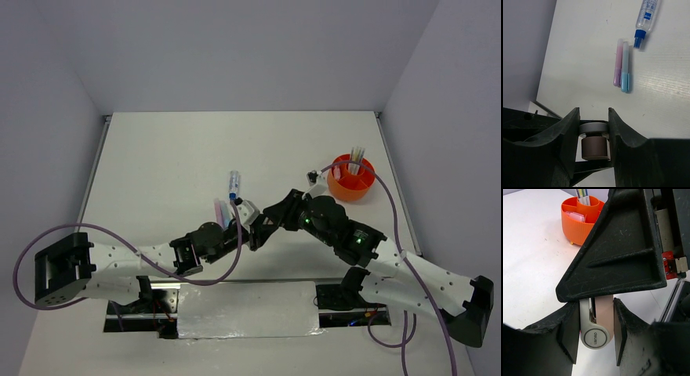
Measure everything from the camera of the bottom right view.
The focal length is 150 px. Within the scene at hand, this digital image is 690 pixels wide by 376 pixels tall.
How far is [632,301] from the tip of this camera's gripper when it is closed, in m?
0.252

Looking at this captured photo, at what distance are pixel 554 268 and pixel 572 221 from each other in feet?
0.429

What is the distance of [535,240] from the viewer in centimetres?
46.9

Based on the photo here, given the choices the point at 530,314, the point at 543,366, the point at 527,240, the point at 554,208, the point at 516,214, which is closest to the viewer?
the point at 543,366

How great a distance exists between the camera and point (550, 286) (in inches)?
14.83

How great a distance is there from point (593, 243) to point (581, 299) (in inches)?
1.83

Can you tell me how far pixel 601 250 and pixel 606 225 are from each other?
0.67 inches

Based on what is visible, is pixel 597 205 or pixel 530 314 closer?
pixel 530 314

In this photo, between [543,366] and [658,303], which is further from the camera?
[658,303]

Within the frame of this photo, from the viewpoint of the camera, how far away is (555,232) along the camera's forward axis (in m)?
0.506

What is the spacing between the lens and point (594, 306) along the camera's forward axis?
0.130 meters

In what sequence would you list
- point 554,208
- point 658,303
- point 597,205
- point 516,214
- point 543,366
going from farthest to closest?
point 554,208
point 516,214
point 597,205
point 658,303
point 543,366

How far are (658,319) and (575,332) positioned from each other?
30.3 cm

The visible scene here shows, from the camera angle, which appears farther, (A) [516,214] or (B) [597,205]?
(A) [516,214]

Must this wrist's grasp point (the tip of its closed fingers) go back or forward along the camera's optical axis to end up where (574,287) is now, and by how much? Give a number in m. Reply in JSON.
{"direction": "back", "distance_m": 0.034}

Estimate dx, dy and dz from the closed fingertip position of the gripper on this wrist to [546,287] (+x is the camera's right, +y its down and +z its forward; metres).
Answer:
(-0.121, -0.007, 0.224)

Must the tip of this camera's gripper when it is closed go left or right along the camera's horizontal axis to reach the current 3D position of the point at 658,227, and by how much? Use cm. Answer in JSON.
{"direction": "right", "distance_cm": 3.9}

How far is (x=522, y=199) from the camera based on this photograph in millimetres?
601

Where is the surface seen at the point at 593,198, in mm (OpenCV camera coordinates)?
(-8, -244, 443)

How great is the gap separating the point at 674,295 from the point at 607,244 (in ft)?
1.215

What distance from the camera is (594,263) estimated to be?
109 mm

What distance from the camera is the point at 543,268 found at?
16.02 inches

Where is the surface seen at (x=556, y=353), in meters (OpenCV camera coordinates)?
(-0.018, 0.032, 0.070)

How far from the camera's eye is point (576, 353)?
11.7 cm

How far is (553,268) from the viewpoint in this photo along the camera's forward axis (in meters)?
0.412

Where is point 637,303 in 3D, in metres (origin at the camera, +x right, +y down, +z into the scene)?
(0.104, 0.054, 0.381)

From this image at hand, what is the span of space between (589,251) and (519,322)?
272 millimetres
